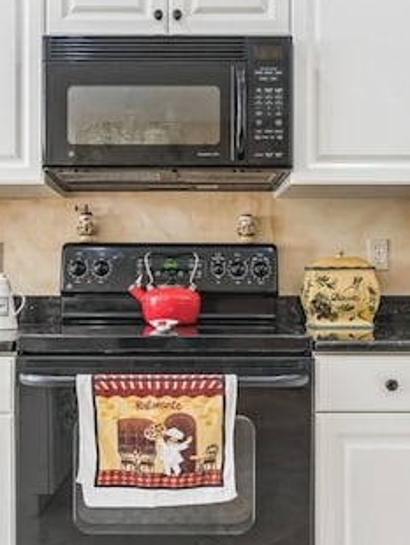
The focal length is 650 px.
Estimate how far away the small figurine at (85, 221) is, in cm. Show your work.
Edges: (85, 203), (86, 239)
Actual size ≈ 12.2 cm
Size in the image = √((86 − 85)² + (239 − 203)²) = 36 px
Distance from the camera = focal length × actual size / size in the image = 650 × 12.2 / 36 = 220.3 cm
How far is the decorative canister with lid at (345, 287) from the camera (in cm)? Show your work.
Edges: (299, 295), (381, 295)
Actual size ≈ 25.2 cm
Size in the image = 381 − 299 = 82 px
Distance from the camera = focal length × actual size / size in the image = 650 × 25.2 / 82 = 199.8 cm
